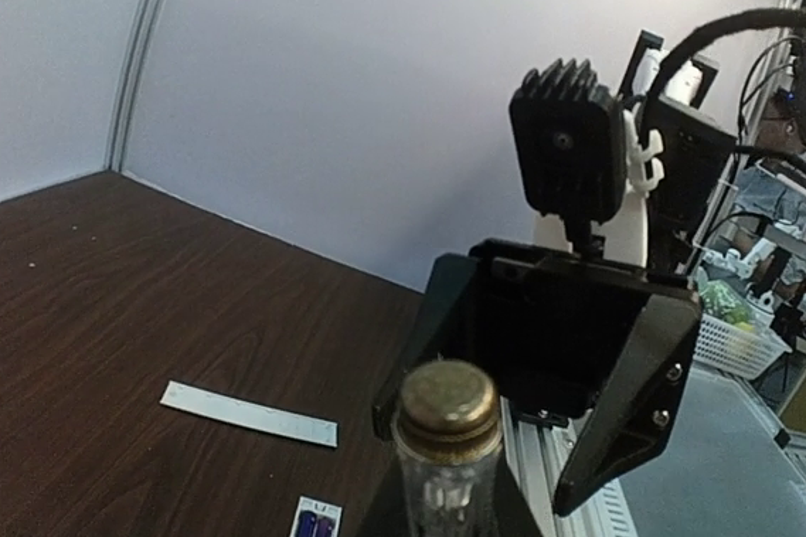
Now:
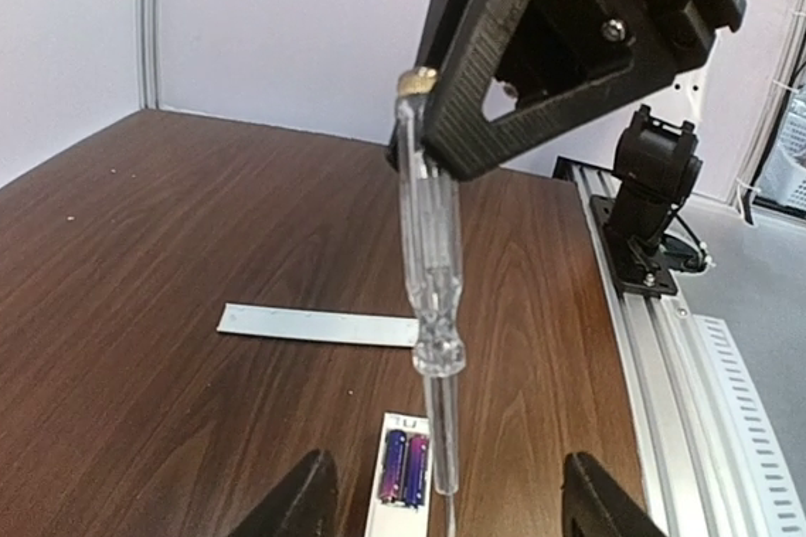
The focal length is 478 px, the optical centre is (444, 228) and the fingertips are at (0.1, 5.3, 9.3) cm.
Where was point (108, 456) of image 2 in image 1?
[56, 492]
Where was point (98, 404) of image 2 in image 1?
[48, 445]
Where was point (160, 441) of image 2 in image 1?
[104, 488]
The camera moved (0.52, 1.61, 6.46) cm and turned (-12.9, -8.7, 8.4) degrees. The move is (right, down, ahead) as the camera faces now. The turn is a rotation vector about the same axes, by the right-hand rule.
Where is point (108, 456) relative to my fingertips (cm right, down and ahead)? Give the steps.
In image 1: (56, 492)
Lens distortion: too large to triangulate
Estimated depth ~ 20.7 cm
Right of the camera ~ -19.3 cm
Down from the camera ~ 13.2 cm
From the fingertips = (right, down, depth) - fingertips = (-19.3, 13.2, 20.7) - (0.1, 5.3, 9.3) = (-19.4, 7.9, 11.4) cm
Between the fingers? no
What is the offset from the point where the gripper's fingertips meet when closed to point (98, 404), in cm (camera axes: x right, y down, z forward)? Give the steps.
In image 1: (48, 445)
Lens distortion: too large to triangulate
Estimated depth ~ 23.5 cm
Right of the camera ~ -22.0 cm
Down from the camera ~ 11.2 cm
From the fingertips = (right, down, depth) - fingertips = (-22.0, 11.2, 23.5) - (0.1, 5.3, 9.3) = (-22.1, 5.9, 14.2) cm
Between the fingers? no
